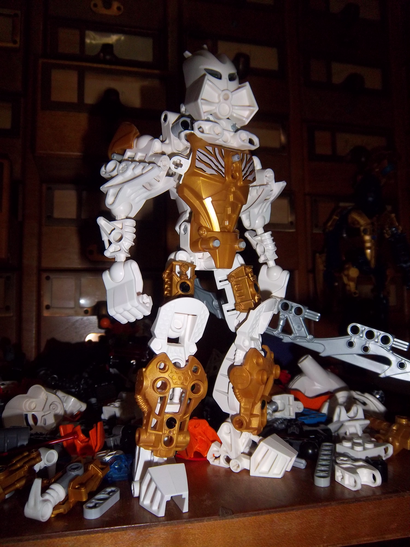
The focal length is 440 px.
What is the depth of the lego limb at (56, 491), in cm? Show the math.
Edges: (76, 462), (33, 518)
Real span ~ 3.0 cm
Apparent span = sqrt((76 - 33)**2 + (518 - 462)**2) = 71 px
Distance from the camera = focal length * real span / apparent span = 440 * 3.0 / 71 = 18.6 cm
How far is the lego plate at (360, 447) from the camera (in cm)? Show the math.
Edges: (335, 447), (393, 447)
Real span ~ 3.1 cm
Apparent span = 393 - 335 = 58 px
Distance from the camera = focal length * real span / apparent span = 440 * 3.1 / 58 = 23.5 cm
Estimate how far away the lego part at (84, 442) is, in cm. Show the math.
Edges: (61, 436), (105, 436)
Real span ~ 2.4 cm
Apparent span = 105 - 61 = 44 px
Distance from the camera = focal length * real span / apparent span = 440 * 2.4 / 44 = 24.0 cm
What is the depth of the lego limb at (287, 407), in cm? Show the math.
Edges: (267, 407), (303, 407)
Real span ~ 2.3 cm
Apparent span = 303 - 267 = 36 px
Distance from the camera = focal length * real span / apparent span = 440 * 2.3 / 36 = 28.1 cm
